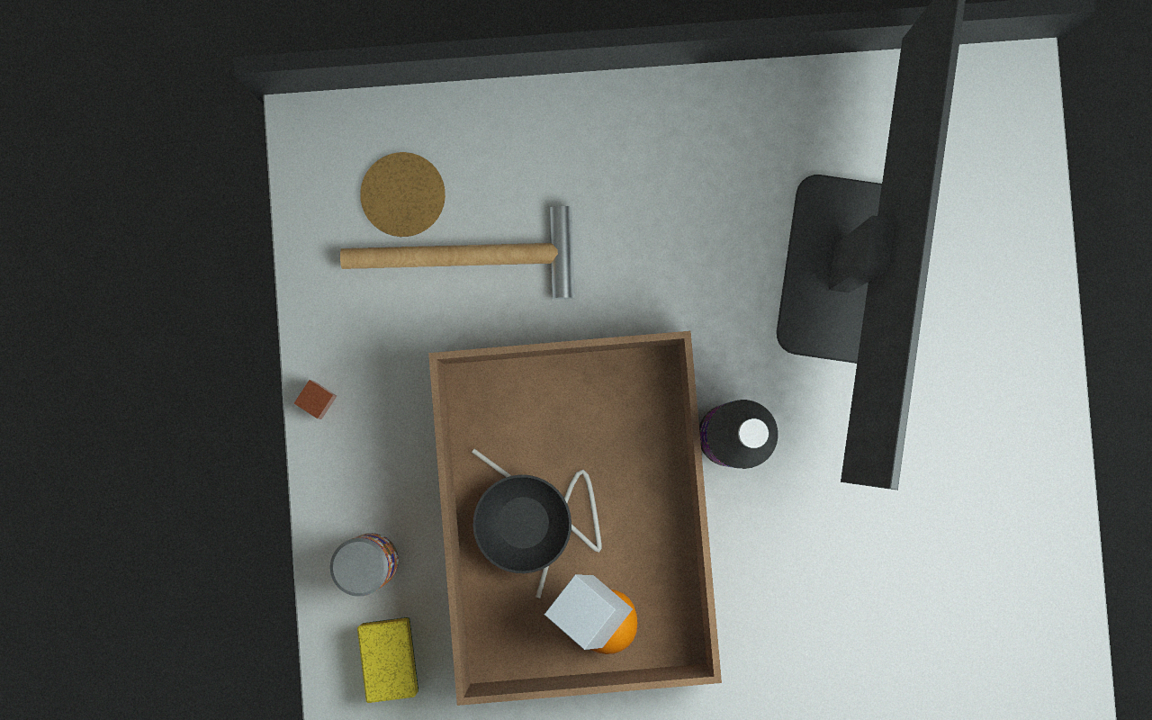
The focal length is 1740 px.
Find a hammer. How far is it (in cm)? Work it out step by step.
Position in the image: (483, 255)
Opposite edges: (340, 252), (572, 252)
Size in pixels = 572 - 340 = 232 px
Actual size ≈ 27.8 cm
Depth = focal length * actual size / size in pixels = 1740 * 27.8 / 232 = 208.5 cm
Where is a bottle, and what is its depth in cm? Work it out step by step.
Position in the image: (738, 434)
Opposite edges: (738, 400), (738, 467)
Size in pixels = 467 - 400 = 67 px
Actual size ≈ 7.2 cm
Depth = focal length * actual size / size in pixels = 1740 * 7.2 / 67 = 187.0 cm
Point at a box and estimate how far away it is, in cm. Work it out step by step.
Position in the image: (588, 611)
Opposite edges: (562, 591), (614, 632)
Size in pixels = sqrt((614 - 562)^2 + (632 - 591)^2) = 66 px
Actual size ≈ 7.7 cm
Depth = focal length * actual size / size in pixels = 1740 * 7.7 / 66 = 203.0 cm
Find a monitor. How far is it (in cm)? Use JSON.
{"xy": [877, 255], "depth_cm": 182.2}
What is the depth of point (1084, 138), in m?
2.808
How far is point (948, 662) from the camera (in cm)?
207.9
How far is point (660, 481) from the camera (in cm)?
208.8
